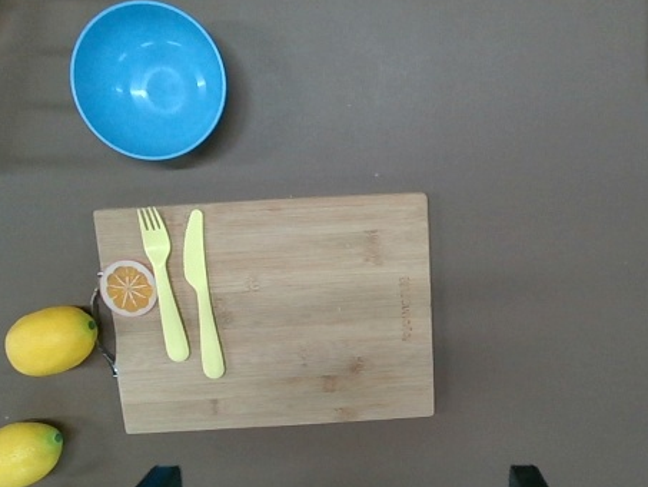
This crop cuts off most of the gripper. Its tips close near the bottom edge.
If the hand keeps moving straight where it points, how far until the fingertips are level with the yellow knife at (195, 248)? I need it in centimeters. The yellow knife at (195, 248) is 39.4 centimeters ahead.
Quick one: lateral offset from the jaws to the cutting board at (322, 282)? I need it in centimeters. It comes to 5.1 centimeters left.
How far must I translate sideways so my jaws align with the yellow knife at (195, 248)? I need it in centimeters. Something like 17.7 centimeters left.
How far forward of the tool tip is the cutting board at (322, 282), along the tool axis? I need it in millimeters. The cutting board at (322, 282) is 405 millimeters ahead.
